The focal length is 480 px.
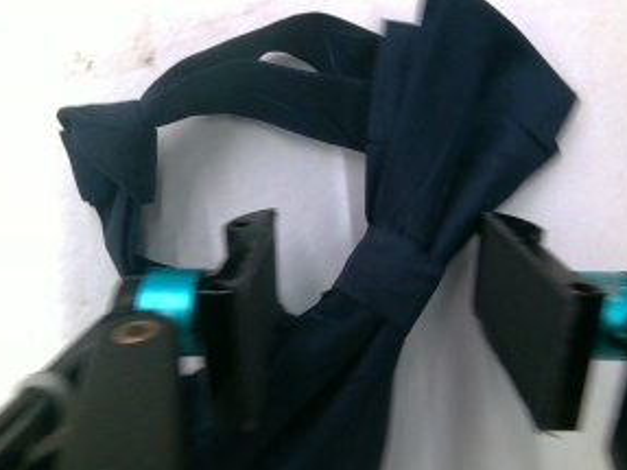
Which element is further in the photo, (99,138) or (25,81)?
(25,81)

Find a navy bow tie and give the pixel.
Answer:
(438, 169)

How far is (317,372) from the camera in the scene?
0.298 feet

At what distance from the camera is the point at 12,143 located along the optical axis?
0.12m

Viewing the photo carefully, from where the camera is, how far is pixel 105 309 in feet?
0.39

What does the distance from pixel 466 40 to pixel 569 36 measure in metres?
0.04

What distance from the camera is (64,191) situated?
0.12m

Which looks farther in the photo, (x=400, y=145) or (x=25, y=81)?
(x=25, y=81)

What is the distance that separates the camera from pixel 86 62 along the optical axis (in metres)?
0.12

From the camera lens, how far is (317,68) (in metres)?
0.10

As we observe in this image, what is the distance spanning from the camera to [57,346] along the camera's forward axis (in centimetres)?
11.8

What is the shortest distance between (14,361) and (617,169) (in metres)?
0.15

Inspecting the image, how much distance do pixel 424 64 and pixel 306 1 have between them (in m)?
0.04

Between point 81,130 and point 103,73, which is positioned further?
point 103,73

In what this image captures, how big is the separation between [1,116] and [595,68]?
14.9 centimetres

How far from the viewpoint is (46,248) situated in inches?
4.69

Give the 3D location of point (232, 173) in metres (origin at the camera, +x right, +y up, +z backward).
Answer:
(-0.020, 0.015, -0.117)

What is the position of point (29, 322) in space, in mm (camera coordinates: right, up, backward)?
(-69, -21, -119)
